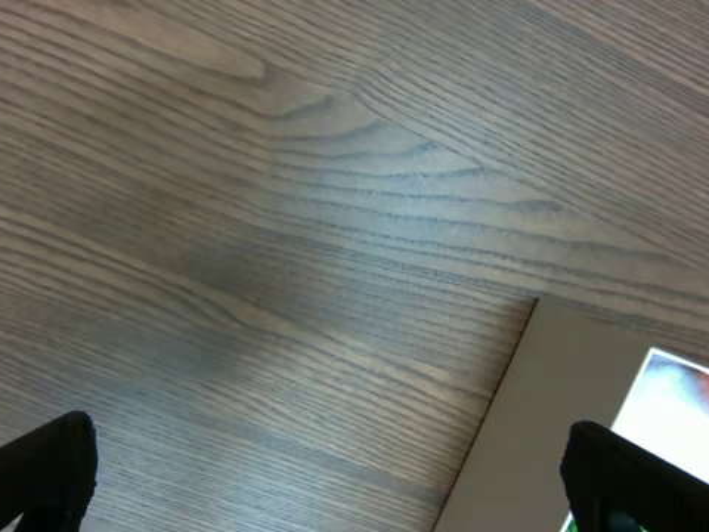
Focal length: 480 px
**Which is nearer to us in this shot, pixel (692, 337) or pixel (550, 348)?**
Pixel (550, 348).

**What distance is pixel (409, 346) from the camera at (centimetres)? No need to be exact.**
About 29 centimetres.

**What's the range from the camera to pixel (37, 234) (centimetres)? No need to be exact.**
About 25 centimetres.

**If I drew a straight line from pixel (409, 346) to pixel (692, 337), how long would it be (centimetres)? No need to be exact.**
About 18 centimetres.

